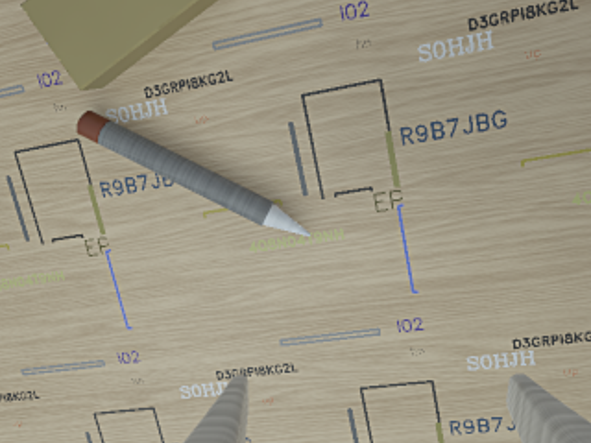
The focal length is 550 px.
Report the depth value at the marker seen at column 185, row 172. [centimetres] about 30.0 centimeters
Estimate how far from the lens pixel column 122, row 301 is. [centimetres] about 34.6 centimeters
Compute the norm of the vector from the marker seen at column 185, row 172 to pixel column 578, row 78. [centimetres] about 20.7 centimeters
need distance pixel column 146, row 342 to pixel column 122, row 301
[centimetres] about 3.0 centimeters
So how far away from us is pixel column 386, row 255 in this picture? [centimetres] about 31.1 centimeters
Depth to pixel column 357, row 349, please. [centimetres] about 33.1 centimeters
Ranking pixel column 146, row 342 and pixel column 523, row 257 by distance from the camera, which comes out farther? pixel column 146, row 342
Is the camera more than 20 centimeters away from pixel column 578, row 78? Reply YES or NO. YES
